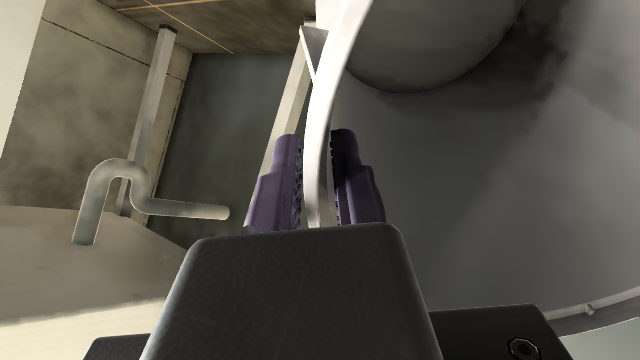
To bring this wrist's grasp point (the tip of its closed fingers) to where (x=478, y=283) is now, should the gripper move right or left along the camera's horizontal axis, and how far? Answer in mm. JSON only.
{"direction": "right", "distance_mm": 106}

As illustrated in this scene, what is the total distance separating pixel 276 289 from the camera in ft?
0.136

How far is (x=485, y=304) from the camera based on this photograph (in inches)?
8.69

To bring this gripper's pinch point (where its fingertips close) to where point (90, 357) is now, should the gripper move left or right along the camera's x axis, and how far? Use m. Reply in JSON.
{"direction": "left", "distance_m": 0.038}

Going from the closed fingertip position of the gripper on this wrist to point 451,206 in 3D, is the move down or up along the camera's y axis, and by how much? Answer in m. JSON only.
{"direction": "down", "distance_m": 0.036}

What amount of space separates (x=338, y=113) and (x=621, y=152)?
20.6 cm

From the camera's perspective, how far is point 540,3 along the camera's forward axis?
32.4cm

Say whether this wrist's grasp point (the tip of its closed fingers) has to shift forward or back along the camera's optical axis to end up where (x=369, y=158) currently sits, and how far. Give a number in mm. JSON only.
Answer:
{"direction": "forward", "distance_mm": 102}

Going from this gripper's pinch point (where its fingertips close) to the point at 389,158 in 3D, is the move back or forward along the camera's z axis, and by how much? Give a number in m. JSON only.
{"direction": "forward", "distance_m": 0.125}

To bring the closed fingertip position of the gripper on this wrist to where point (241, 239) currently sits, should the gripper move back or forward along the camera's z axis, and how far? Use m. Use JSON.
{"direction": "back", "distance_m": 0.118}

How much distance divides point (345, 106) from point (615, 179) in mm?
203

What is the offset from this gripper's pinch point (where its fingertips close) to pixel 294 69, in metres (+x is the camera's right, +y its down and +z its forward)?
(-0.046, -0.193, 0.493)

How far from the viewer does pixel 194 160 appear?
1.052 meters

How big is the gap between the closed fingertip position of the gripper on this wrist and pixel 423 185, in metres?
0.148

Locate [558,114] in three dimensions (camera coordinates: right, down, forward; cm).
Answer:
(20.1, -5.5, 29.5)

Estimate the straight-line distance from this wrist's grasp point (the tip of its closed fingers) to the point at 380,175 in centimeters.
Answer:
10.9

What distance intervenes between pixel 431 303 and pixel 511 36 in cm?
29.1

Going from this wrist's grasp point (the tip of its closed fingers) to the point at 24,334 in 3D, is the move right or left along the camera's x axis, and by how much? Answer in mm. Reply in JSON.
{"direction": "left", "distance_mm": 318}

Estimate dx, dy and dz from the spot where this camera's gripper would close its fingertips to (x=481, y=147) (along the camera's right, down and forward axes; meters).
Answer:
(0.149, -0.014, 0.151)

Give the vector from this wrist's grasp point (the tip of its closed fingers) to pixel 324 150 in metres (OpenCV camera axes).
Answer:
(0.003, 0.006, -0.051)
